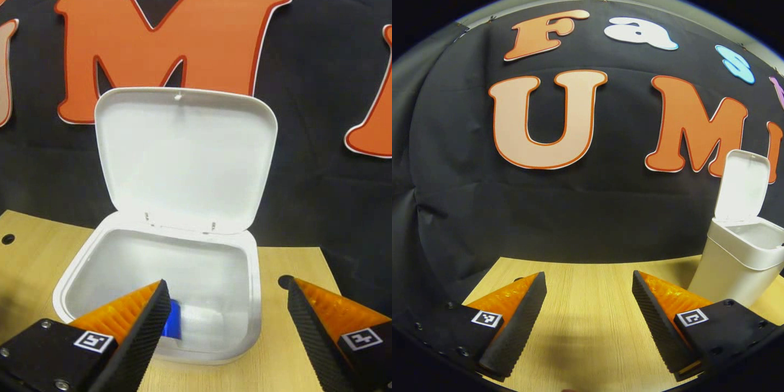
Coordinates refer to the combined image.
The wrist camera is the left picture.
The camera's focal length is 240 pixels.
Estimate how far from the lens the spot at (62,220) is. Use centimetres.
56 cm.

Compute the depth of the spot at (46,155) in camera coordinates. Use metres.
0.39 m.

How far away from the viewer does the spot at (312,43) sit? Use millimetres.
212 mm.

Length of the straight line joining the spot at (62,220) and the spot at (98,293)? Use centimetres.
39 cm.

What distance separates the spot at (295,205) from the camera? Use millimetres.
448 mm.

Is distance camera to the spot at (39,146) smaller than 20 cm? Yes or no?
No.

